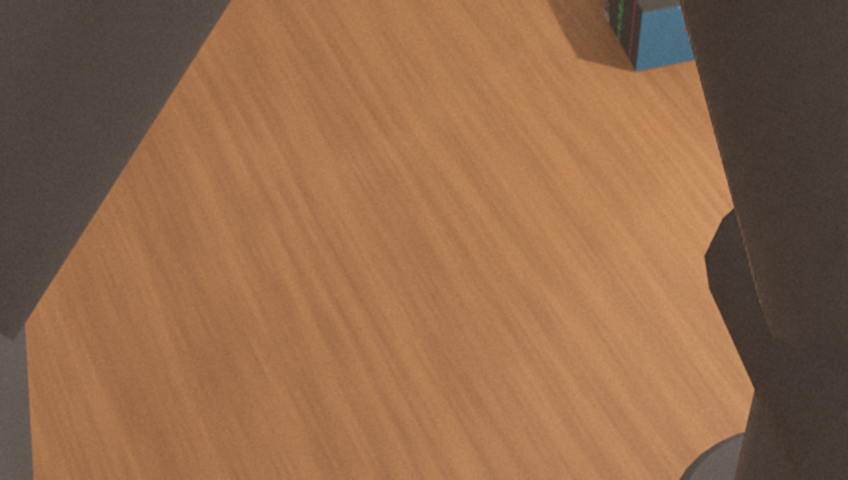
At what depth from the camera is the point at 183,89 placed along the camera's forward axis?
2.521ft

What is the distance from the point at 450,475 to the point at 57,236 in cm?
39.9

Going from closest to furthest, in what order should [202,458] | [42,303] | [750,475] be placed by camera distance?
[750,475], [202,458], [42,303]

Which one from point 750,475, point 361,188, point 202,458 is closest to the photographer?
point 750,475

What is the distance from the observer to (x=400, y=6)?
810 mm

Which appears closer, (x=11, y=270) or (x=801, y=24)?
(x=11, y=270)

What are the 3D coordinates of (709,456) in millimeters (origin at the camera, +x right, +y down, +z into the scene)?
(105, 79, 574)

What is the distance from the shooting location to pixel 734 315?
1.553 ft

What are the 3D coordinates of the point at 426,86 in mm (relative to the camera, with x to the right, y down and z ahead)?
(1, -75, 767)

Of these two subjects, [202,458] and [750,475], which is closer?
[750,475]

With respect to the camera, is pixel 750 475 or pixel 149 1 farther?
pixel 750 475

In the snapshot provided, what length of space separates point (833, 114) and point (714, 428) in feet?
0.955

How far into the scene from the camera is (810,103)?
35.2 centimetres

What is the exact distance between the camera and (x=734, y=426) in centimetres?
62.6

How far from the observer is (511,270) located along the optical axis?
0.685 m

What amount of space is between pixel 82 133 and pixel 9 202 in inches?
0.55

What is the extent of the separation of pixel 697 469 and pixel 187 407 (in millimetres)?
207

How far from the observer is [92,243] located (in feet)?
2.294

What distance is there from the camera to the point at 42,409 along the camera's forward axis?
2.090 ft

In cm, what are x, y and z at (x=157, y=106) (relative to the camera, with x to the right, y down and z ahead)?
(-3.9, -2.0, 23.2)

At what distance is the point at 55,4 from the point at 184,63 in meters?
0.026

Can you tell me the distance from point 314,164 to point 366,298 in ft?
0.285

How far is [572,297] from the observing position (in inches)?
26.52
